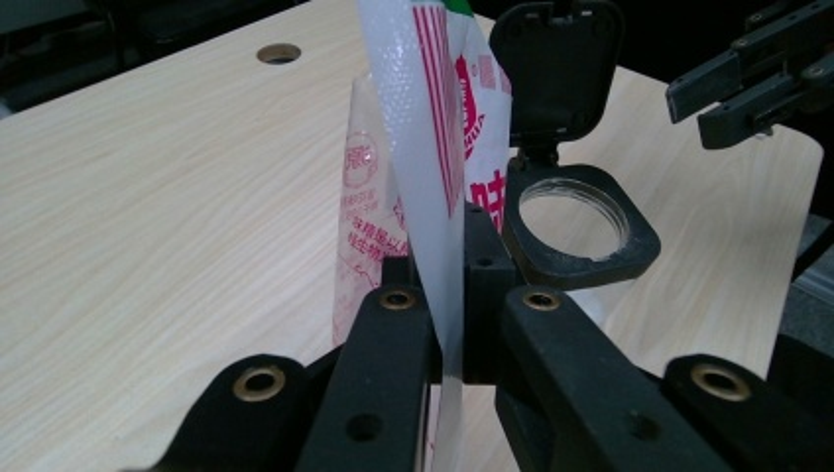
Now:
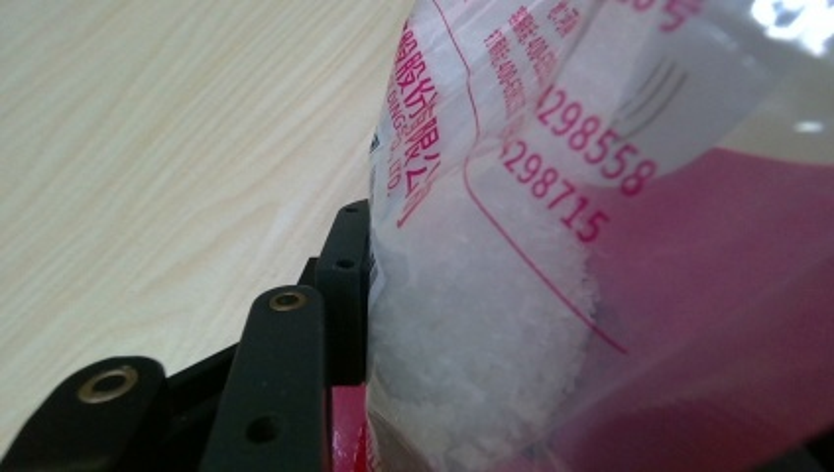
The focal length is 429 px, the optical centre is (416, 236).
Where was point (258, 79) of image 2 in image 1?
[254, 263]
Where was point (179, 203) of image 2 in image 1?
[173, 361]
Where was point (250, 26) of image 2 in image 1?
[255, 218]
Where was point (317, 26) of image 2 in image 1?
[306, 226]
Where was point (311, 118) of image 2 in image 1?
[291, 301]
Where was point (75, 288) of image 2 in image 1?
[67, 430]
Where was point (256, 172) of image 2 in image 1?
[241, 340]
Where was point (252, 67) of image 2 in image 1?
[251, 252]
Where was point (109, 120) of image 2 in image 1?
[127, 282]
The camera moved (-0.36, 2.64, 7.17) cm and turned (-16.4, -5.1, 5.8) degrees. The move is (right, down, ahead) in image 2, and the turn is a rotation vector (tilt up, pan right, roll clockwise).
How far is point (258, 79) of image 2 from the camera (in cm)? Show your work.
Match in image 1: (254, 263)
Lens distortion: small
With the camera's turn undone = (254, 263) rotated by (16.4, 5.1, -5.8) degrees = (291, 154)
Shift in y = 154 - 79 = 75 px
Pixels from centre = 154 - 236 = -82 px
Depth = (focal length · move down - pixels from centre · move ahead) / shift = (429 · 2.64 - (-82) · 7.17) / 75 = (1132.56 - (-587.94)) / 75 = 1720.5 / 75 = 22.9 cm
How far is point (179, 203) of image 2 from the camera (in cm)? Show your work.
Match in image 1: (173, 361)
Lens distortion: small
With the camera's turn undone = (173, 361) rotated by (16.4, 5.1, -5.8) degrees = (237, 252)
Shift in x = 237 - 179 = 58 px
Pixels from centre = 237 - 416 = -179 px
Depth = (focal length · move right - pixels from centre · move ahead) / shift = (429 · (-0.36) - (-179) · 7.17) / 58 = (-154.44 - (-1283.43)) / 58 = 1128.99 / 58 = 19.5 cm
